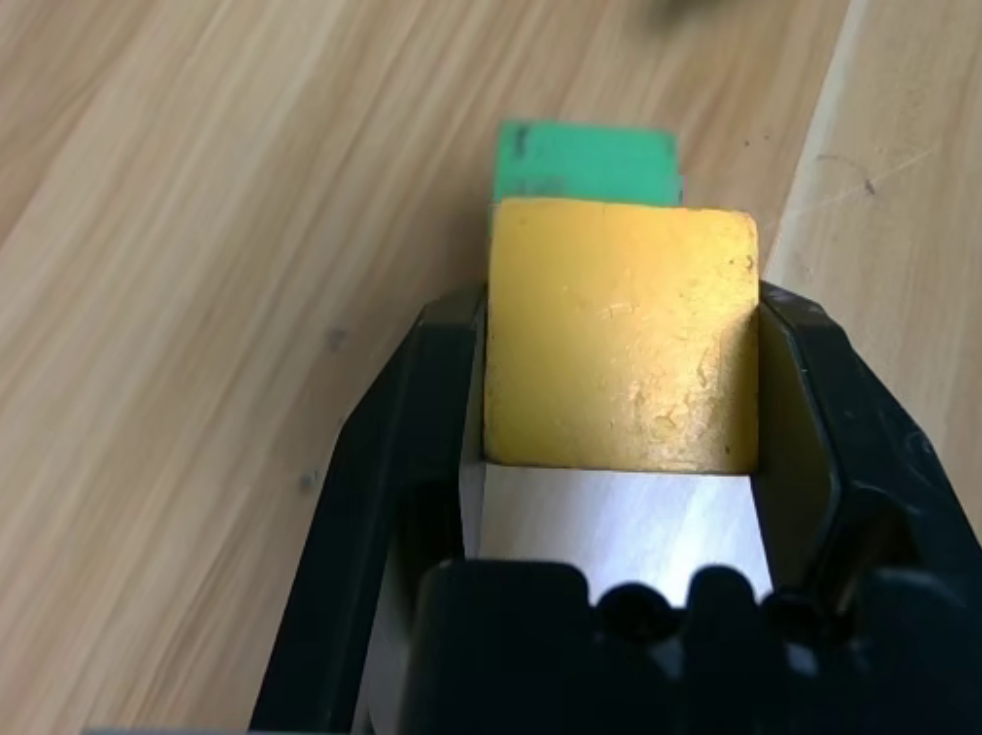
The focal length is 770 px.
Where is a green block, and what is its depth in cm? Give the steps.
Location: (545, 160)
Endpoints: (497, 162), (677, 164)
Span in the image = √((677 - 497)² + (164 - 162)²) = 180 px
Physical span ≈ 3.8 cm
Distance from the camera = focal length × physical span / span in the image = 770 × 3.8 / 180 = 16.3 cm
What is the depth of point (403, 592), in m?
0.072
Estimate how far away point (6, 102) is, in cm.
24.0
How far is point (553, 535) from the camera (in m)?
0.218
